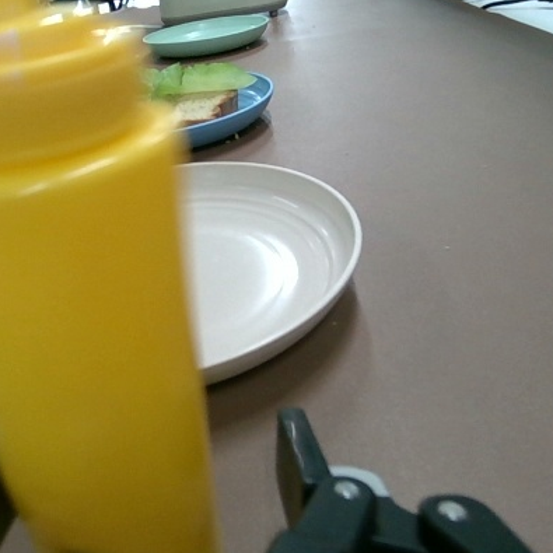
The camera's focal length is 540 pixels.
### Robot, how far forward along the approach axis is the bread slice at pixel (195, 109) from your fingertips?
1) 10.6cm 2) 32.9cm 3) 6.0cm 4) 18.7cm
2) 32.9cm

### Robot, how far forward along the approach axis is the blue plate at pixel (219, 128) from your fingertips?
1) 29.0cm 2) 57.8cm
1) 29.0cm

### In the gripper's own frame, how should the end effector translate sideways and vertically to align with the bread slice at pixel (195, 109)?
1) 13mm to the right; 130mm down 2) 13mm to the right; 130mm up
2) 13mm to the right; 130mm up

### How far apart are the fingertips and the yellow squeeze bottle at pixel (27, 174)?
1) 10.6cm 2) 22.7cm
1) 10.6cm

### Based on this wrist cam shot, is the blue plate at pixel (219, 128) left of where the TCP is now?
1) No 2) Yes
1) No

